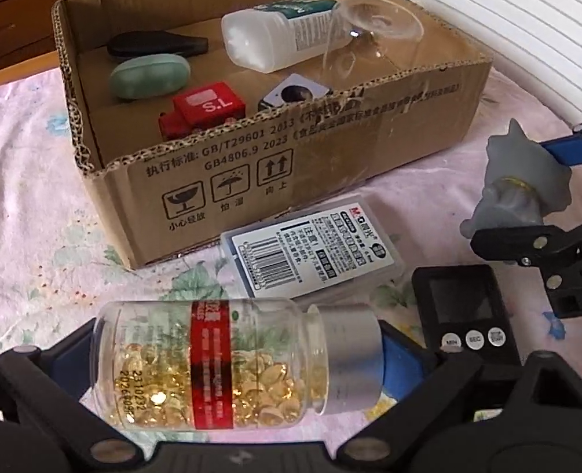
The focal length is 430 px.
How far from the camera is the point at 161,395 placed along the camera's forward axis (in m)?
0.115

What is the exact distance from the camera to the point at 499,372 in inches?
3.48

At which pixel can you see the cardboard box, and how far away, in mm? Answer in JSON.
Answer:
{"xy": [303, 181], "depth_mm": 236}

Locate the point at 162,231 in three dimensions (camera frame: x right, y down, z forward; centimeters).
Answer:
(-6.3, -0.2, 20.7)

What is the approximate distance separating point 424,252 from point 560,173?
0.313 feet

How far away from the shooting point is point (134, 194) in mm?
178

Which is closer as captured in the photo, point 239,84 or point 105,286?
point 105,286

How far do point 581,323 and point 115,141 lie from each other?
321 millimetres

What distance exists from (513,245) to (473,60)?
12.2 cm

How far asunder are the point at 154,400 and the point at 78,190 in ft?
0.624

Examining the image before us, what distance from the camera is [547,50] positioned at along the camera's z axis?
17.17 inches

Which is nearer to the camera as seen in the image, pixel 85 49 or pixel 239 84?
pixel 239 84

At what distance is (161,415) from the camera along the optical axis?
0.370 ft

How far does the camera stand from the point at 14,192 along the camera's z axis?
0.820 feet

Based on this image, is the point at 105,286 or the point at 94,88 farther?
the point at 94,88

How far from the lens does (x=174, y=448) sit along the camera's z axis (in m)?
0.060

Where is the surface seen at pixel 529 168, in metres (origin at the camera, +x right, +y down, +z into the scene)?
(0.129, -0.035, 0.206)

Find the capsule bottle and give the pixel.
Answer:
(222, 363)

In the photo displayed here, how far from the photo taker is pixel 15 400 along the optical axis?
70mm
